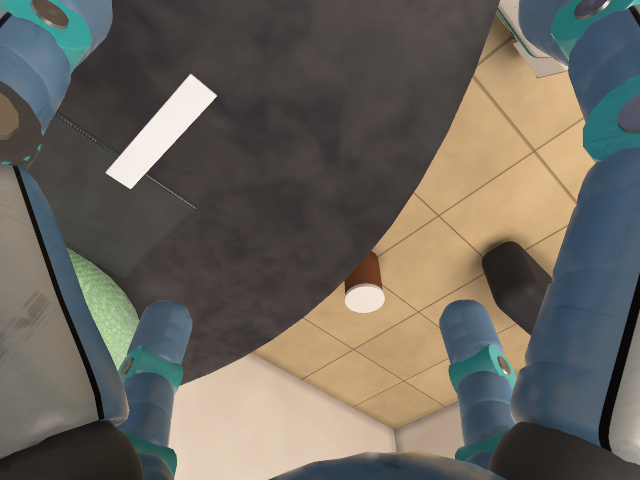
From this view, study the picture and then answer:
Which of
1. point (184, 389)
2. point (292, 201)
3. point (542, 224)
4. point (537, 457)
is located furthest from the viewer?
point (184, 389)

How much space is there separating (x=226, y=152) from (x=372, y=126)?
125 mm

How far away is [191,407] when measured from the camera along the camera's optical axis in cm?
153.4

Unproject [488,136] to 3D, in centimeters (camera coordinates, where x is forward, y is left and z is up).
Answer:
(126.0, -42.5, 26.1)

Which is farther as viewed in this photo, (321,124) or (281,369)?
(281,369)

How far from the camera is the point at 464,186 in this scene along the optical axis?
1362mm

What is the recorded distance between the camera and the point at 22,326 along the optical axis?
0.152ft

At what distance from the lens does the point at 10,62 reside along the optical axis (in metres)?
0.06

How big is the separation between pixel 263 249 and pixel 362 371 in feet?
5.07

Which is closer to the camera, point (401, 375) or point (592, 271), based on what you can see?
point (592, 271)

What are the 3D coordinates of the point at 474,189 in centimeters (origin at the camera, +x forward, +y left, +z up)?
(136.9, -42.3, 13.8)

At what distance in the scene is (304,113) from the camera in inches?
15.85

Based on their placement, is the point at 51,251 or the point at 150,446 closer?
the point at 51,251

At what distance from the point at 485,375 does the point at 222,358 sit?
0.53 m

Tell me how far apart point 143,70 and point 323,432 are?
176.2 cm

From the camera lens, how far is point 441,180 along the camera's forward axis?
4.421 ft

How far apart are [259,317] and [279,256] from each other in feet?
0.33

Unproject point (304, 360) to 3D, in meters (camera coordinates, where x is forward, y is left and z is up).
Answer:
(1.891, 0.059, -0.456)

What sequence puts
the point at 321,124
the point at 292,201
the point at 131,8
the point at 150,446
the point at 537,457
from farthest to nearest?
the point at 292,201 → the point at 321,124 → the point at 131,8 → the point at 150,446 → the point at 537,457

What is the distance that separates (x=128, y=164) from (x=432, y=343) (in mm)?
1641

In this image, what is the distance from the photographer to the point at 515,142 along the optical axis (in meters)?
1.27

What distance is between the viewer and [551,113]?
1.22 meters

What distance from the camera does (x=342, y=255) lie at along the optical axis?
50.8 cm
